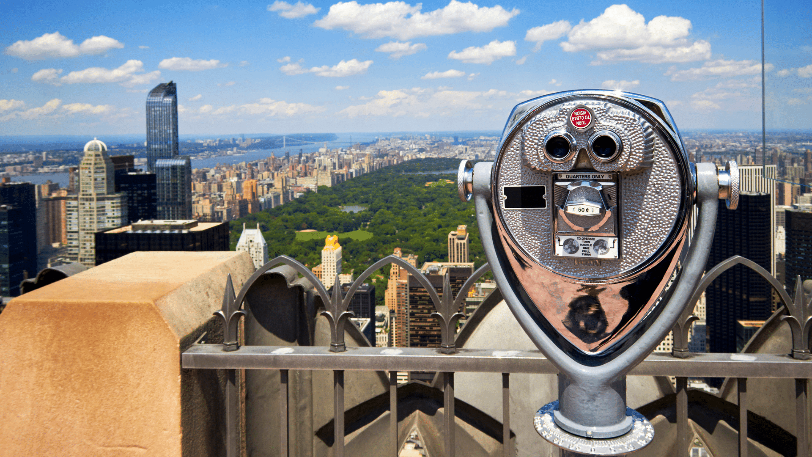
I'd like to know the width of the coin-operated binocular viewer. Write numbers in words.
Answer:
thirty-eight centimetres
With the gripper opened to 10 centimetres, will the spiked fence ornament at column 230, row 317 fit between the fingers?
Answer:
yes
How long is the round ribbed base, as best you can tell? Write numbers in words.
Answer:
twenty centimetres
